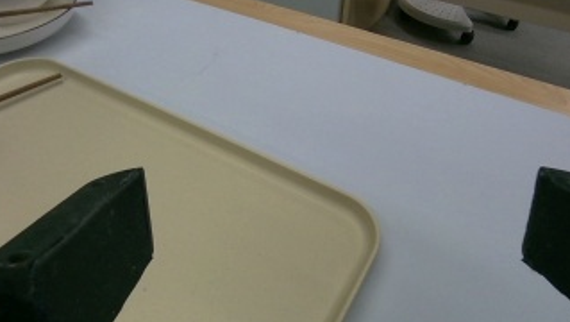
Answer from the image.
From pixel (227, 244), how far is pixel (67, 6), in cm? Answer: Approximately 34.5cm
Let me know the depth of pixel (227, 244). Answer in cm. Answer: Approximately 24.4cm
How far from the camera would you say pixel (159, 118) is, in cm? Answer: Approximately 32.6cm
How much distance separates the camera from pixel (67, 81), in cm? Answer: Approximately 36.8cm
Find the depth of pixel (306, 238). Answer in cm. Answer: Approximately 24.8cm
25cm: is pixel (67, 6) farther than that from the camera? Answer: Yep
